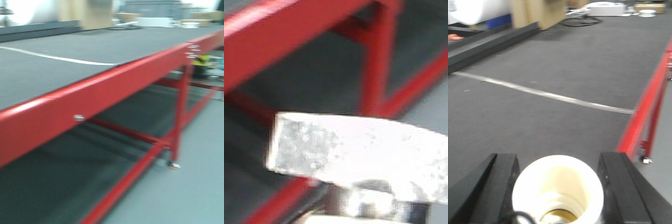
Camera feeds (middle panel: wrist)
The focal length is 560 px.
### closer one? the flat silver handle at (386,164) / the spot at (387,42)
Closer: the flat silver handle at (386,164)

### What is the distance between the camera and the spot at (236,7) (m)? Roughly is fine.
0.83 meters or so.

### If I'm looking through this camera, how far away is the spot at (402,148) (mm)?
The depth is 124 millimeters.

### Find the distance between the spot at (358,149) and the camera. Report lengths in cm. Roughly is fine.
Approximately 13 centimeters.

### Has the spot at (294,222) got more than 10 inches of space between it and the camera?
no

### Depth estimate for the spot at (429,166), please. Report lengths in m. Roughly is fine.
Somewhere near 0.12 meters.

